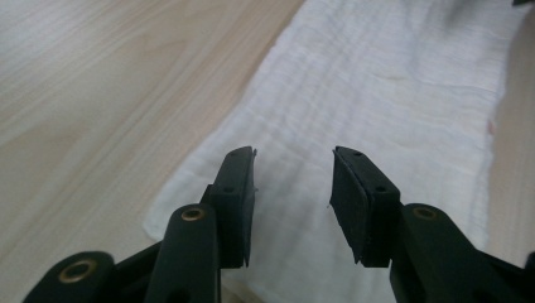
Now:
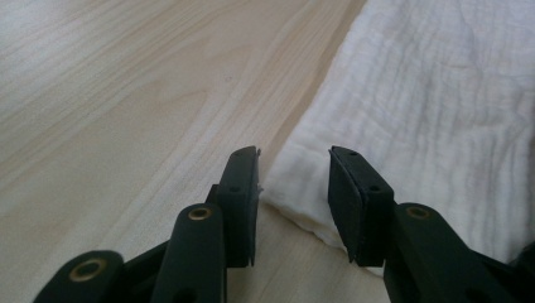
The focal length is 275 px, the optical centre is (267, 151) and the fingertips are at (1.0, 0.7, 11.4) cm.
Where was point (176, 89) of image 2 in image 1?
[160, 40]
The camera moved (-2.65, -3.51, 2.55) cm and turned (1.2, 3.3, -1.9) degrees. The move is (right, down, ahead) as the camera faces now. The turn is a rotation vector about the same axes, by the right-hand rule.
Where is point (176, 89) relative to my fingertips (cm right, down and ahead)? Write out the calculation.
Match in image 1: (160, 40)
Lens distortion: small
Corrected for the turn = (160, 40) rotated by (-1.2, -3.3, 1.9) degrees = (146, 40)
Shift in y = 40 - 89 = -49 px
Pixels from centre = 40 - 151 = -111 px
Depth = (focal length · move down - pixels from centre · move ahead) / shift = (275 · (-3.51) - (-111) · 2.55) / (-49) = (-965.25 - (-283.05)) / (-49) = -682.2 / (-49) = 13.9 cm
Right of the camera = (x - centre x) · depth / focal length = (176 - 267) · 13.9 / 275 = -4.6 cm
Down from the camera = (y - centre y) · depth / focal length = (89 - 151) · 13.9 / 275 = -3.1 cm
From the fingertips = (right, down, depth) - fingertips = (-4.6, -3.1, 13.9) - (1.0, 0.7, 11.4) = (-5.6, -3.8, 2.5) cm
Between the fingers? no
